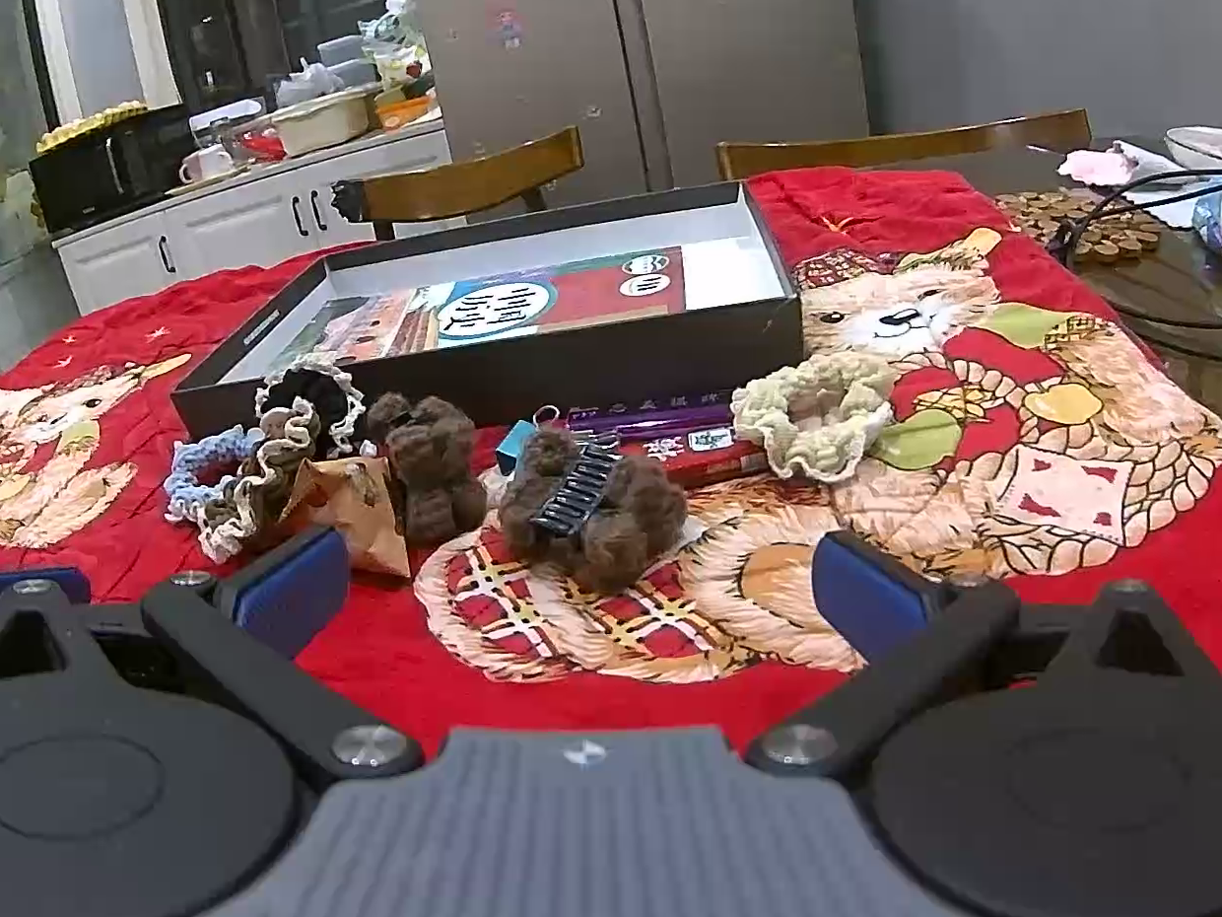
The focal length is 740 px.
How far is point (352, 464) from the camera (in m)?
0.25
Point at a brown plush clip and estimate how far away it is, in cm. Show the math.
Position in the image: (433, 464)
Endpoints: (387, 478), (474, 448)
Size in pixels = sqrt((474 - 387)^2 + (478 - 448)^2) = 92 px
Actual size: about 3.5 cm
Distance from the camera = focal length * actual size / size in pixels = 740 * 3.5 / 92 = 28.2 cm
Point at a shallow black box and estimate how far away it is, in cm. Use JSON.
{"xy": [497, 371], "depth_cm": 31.6}
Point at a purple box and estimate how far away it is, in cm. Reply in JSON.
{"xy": [654, 415], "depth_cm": 29.8}
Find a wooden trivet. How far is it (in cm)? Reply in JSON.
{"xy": [1117, 237], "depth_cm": 40.9}
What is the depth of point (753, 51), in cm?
144.1
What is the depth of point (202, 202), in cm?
183.7
